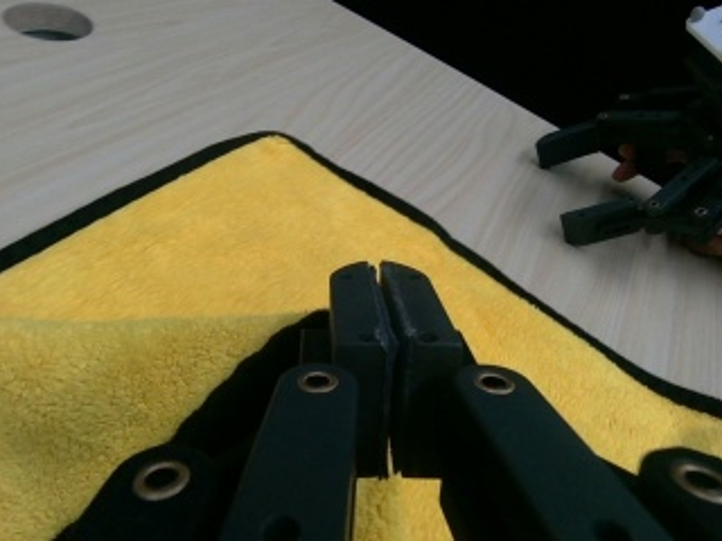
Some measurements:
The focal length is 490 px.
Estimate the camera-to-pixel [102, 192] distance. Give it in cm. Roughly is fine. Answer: 22 cm
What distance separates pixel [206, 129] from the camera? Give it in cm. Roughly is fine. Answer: 27 cm
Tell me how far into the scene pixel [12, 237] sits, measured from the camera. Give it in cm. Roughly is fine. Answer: 19 cm
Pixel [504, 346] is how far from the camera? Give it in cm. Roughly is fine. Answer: 23 cm
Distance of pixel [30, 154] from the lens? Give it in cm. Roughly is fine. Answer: 22 cm
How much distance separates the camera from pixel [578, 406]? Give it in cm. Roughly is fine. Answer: 23 cm
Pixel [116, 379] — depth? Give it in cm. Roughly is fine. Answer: 15 cm
